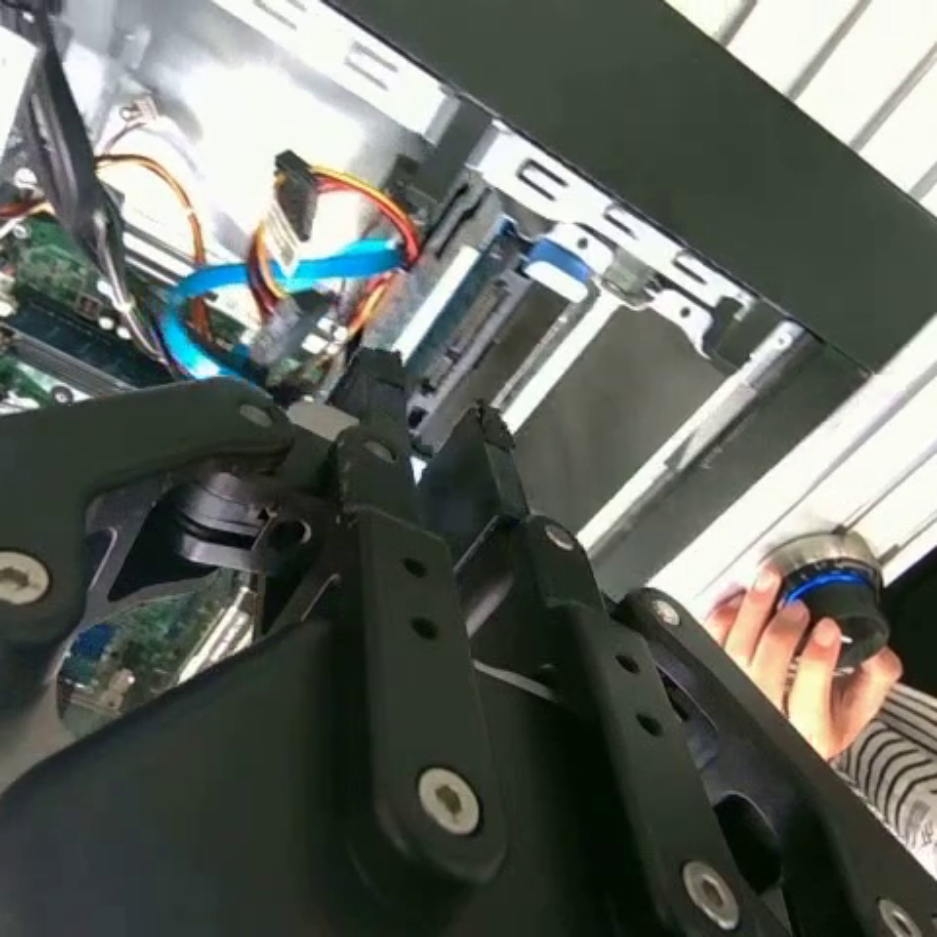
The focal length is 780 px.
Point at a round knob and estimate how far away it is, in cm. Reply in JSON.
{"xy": [834, 588], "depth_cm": 43.3}
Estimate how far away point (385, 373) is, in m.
0.15
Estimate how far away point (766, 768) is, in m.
0.10
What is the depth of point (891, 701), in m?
0.60
